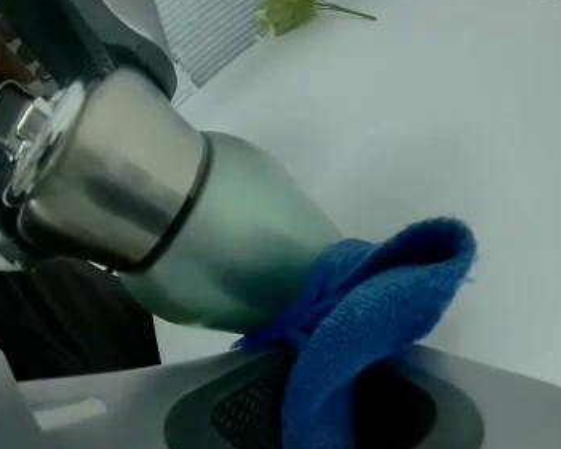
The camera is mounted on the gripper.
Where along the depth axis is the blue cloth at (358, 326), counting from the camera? Approximately 3 in.
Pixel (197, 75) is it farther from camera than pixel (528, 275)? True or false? True.
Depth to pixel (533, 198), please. Approximately 3 in.
